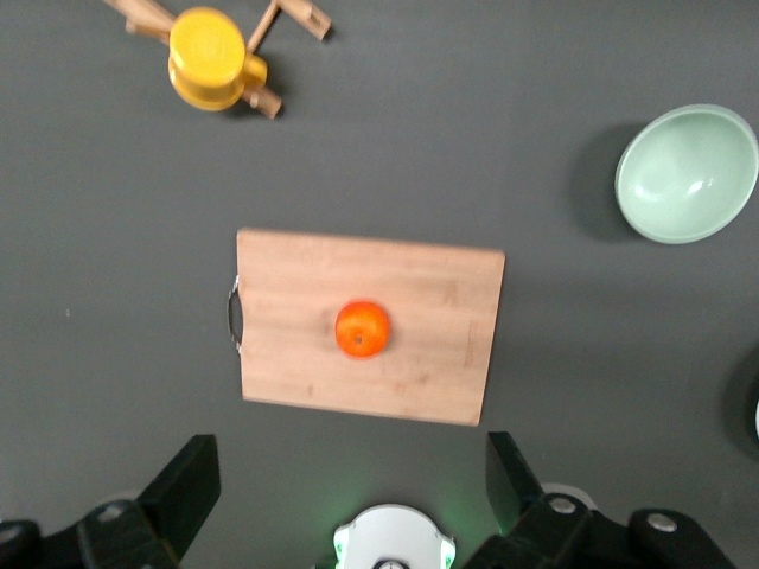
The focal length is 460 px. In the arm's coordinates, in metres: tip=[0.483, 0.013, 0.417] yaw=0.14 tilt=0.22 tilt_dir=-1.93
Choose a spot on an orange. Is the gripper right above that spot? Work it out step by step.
Orange: pixel (362, 325)
Spot straight below the gripper: (410, 246)
Error right in the picture ≈ -0.053 m
Error up in the picture ≈ -0.083 m
Picture right, in the arm's axes = (cos(yaw), sin(yaw)) = (cos(0.14), sin(0.14)) = (0.990, 0.140)
Picture up, in the arm's axes = (-sin(yaw), cos(yaw)) = (-0.140, 0.990)
Move = error right × picture right + error up × picture up = -0.053 × (0.990, 0.140) + (-0.083) × (-0.140, 0.990) = (-0.041, -0.090) m
New position = tip + move = (0.483, 0.013) + (-0.041, -0.090) = (0.442, -0.077) m
Length of the move = √((-0.041)² + (-0.090)²) = 0.099 m
Lined up (within 0.02 m)? 0.099 ≥ 0.02, so no
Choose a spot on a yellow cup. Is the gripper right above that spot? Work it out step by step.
Yellow cup: pixel (211, 68)
Spot straight below the gripper: (410, 246)
Error right in the picture ≈ -0.181 m
Error up in the picture ≈ 0.189 m
Picture right, in the arm's axes = (cos(yaw), sin(yaw)) = (cos(0.14), sin(0.14)) = (0.990, 0.140)
Picture up, in the arm's axes = (-sin(yaw), cos(yaw)) = (-0.140, 0.990)
Move = error right × picture right + error up × picture up = -0.181 × (0.990, 0.140) + 0.189 × (-0.140, 0.990) = (-0.206, 0.162) m
New position = tip + move = (0.483, 0.013) + (-0.206, 0.162) = (0.277, 0.175) m
Length of the move = √((-0.206)² + 0.162²) = 0.262 m
Lined up (within 0.02 m)? 0.262 ≥ 0.02, so no
